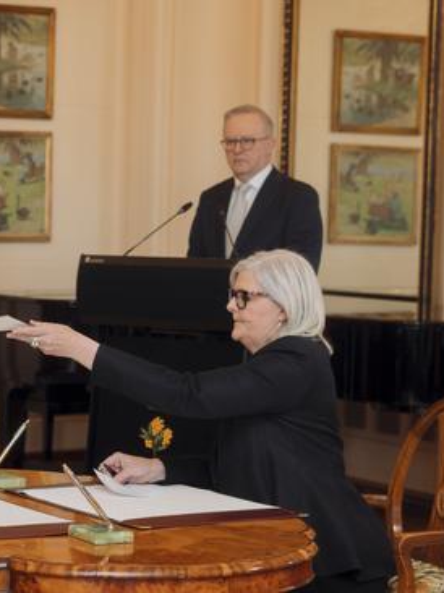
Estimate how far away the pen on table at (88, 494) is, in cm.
275.7
